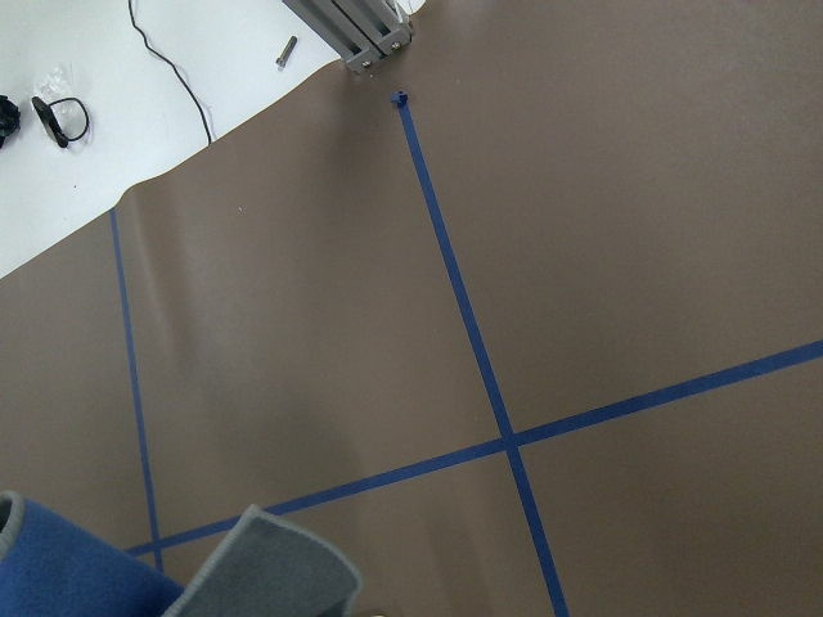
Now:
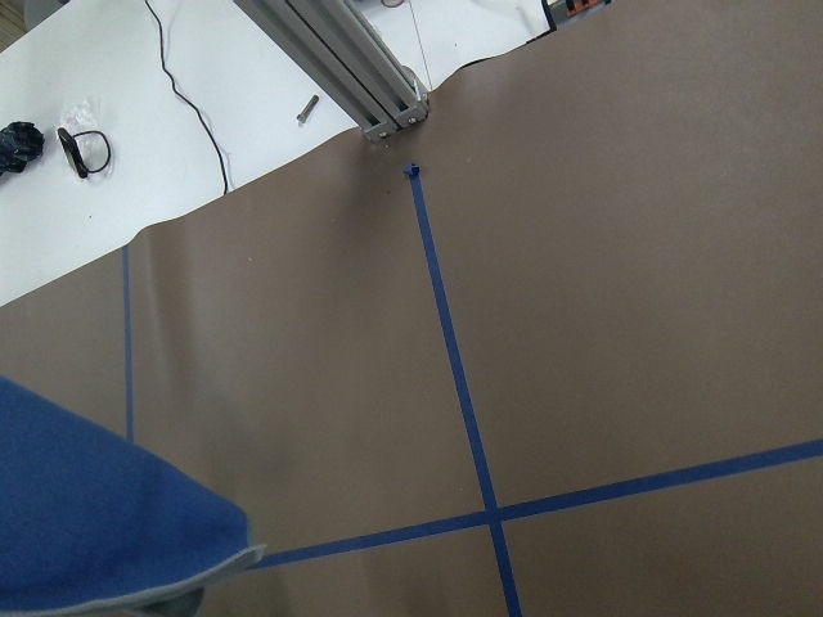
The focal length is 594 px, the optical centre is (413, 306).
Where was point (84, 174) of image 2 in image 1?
[64, 143]
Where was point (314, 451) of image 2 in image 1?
[323, 396]
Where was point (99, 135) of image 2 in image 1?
[75, 102]
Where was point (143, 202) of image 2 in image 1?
[127, 166]
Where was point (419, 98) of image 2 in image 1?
[401, 20]
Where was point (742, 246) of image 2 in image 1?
[752, 141]
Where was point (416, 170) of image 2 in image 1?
[403, 98]
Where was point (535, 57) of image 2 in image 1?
out of view
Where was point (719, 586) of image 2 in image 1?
[745, 490]
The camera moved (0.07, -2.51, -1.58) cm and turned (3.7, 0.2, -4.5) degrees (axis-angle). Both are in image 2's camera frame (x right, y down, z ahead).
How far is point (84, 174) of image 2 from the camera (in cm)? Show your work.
In image 1: (64, 143)
Lens distortion: small
With the camera's turn undone = (64, 143) rotated by (-3.7, -0.2, 4.5) degrees = (79, 157)
Disparity in y = 157 - 174 = -17 px
Pixels from centre = 157 - 306 = -149 px
Depth = (focal length * move down - pixels from centre * move ahead) / disparity = (594 * (-2.51) - (-149) * (-1.58)) / (-17) = (-1490.94 - 235.42) / (-17) = -1726.36 / (-17) = 101.6 cm
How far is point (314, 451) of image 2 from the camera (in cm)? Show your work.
In image 1: (323, 396)
Lens distortion: small
With the camera's turn undone = (323, 396) rotated by (-3.7, -0.2, 4.5) degrees = (311, 428)
Disparity in y = 428 - 451 = -23 px
Pixels from centre = 428 - 306 = 122 px
Depth = (focal length * move down - pixels from centre * move ahead) / disparity = (594 * (-2.51) - 122 * (-1.58)) / (-23) = (-1490.94 - (-192.76)) / (-23) = -1298.18 / (-23) = 56.4 cm
